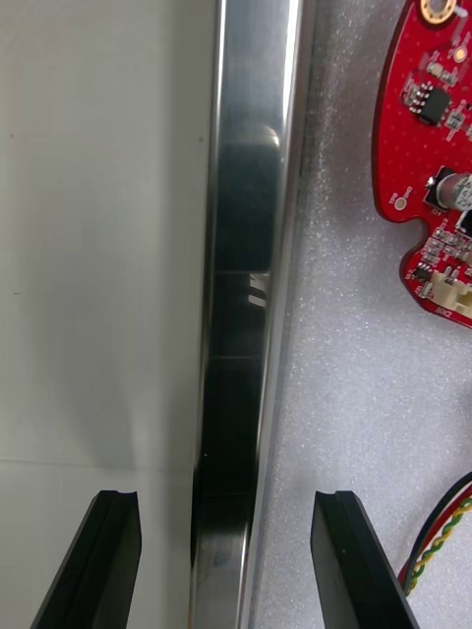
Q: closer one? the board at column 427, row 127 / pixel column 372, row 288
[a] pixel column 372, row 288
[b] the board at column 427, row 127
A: b
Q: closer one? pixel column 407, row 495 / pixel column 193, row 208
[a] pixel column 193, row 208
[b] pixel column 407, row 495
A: a
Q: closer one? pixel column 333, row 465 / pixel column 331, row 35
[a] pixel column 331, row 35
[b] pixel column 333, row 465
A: a
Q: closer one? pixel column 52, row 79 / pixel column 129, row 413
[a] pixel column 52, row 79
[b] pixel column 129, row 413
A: a
